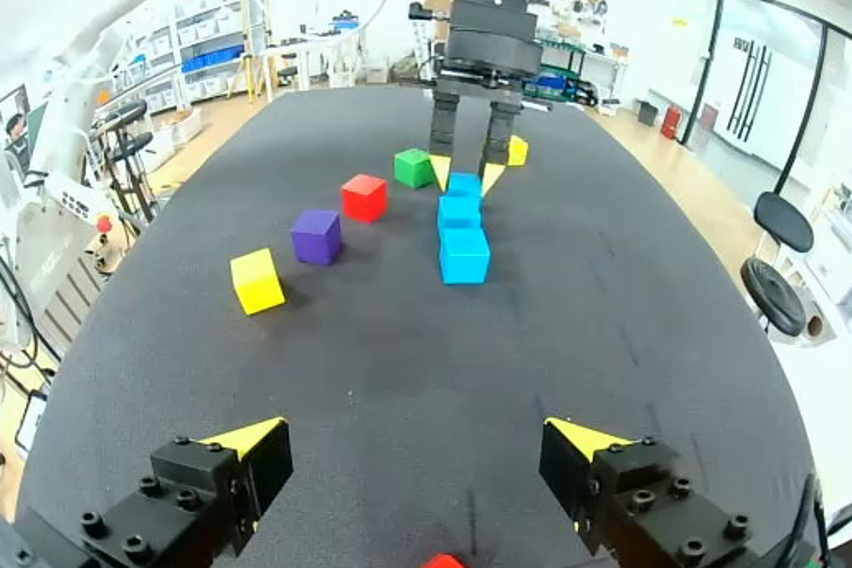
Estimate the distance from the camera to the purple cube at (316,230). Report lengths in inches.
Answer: 9.6 in
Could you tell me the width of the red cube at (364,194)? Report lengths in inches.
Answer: 1.6 in
